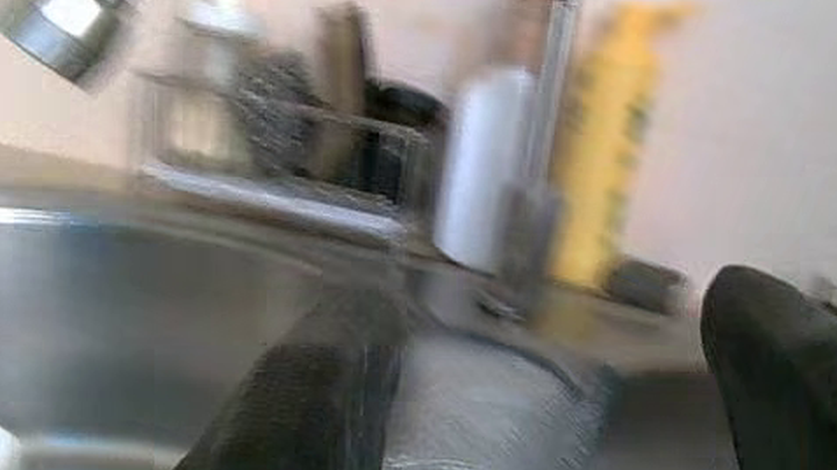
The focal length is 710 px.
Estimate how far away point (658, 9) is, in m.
0.493
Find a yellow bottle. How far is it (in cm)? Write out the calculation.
Position in the image: (602, 130)
Edges: (562, 279), (645, 6)
Span in the image = √((645 − 562)² + (279 − 6)²) = 285 px
Real span ≈ 19.6 cm
Distance = focal length × real span / span in the image = 710 × 19.6 / 285 = 48.8 cm
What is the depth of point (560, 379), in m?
0.344
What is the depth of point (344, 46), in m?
0.454
